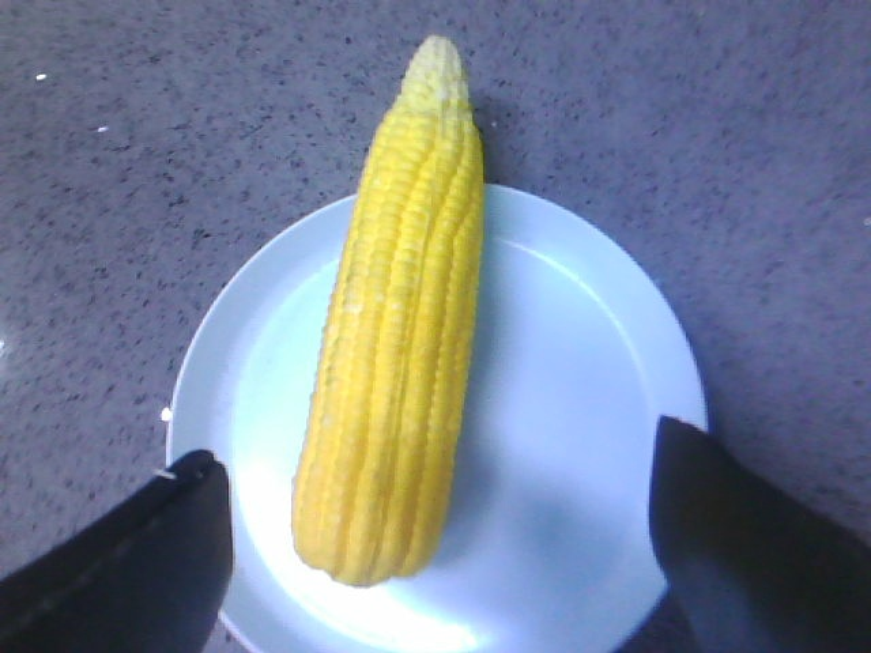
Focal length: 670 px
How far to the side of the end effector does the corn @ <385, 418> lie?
Left 1.7 centimetres.
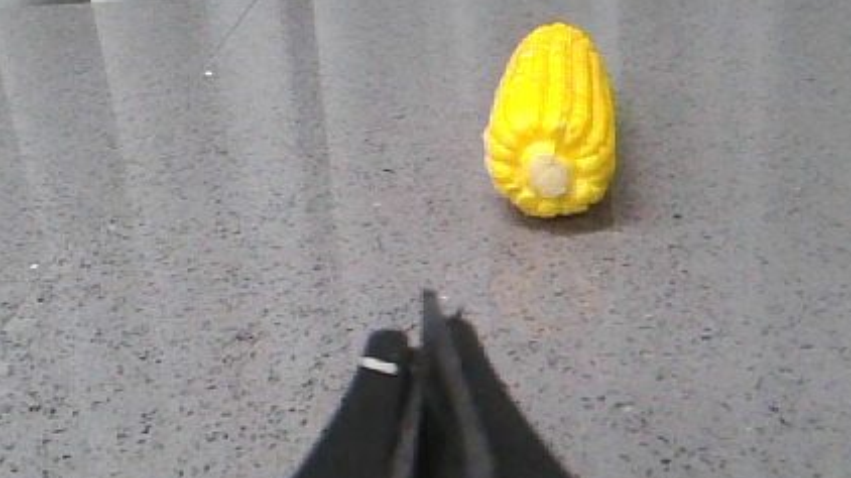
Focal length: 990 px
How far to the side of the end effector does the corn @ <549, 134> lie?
Right 4.7 centimetres.
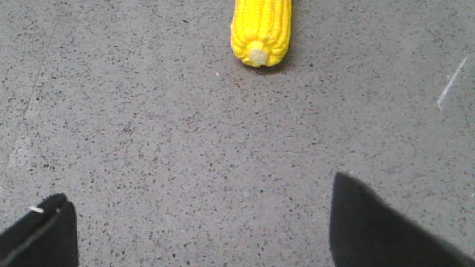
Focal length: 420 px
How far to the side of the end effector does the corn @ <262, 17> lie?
Right 4.8 centimetres.
